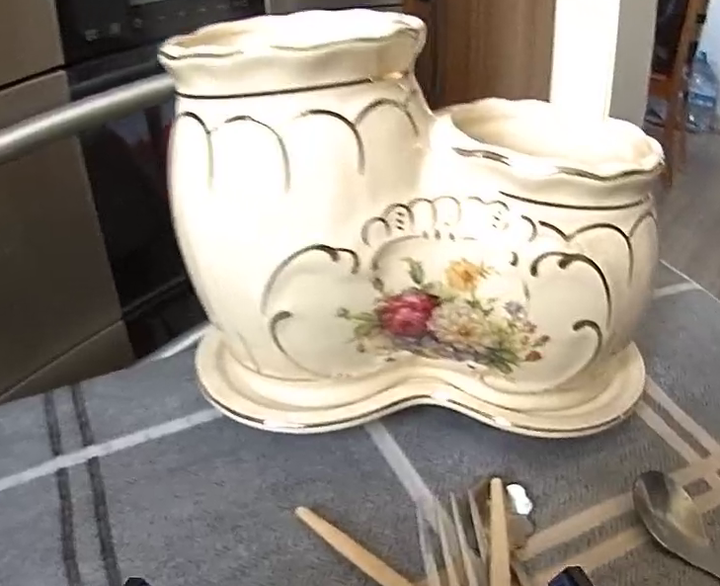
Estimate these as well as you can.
> depth of the grey plaid tabletop at 198,565
(A) 86 millimetres
(B) 19 millimetres
(C) 184 millimetres
(D) 41 millimetres
C
> Which lies at a shorter distance from the camera: the point at 615,477 or the point at 714,210?
(A) the point at 714,210
(B) the point at 615,477
B
> Can you tell how far the point at 611,403 is from the camera?
(A) 369 millimetres
(B) 1066 millimetres
(C) 217 millimetres
(D) 627 millimetres
C
> Taking the point at 315,236 as the closer one, how much farther is the point at 94,459?
(A) 51 millimetres
(B) 105 millimetres
A
> Judging from the image, how far is the point at 342,91 from the grey plaid tabletop at 198,565?
(A) 320 millimetres
(B) 156 millimetres
B
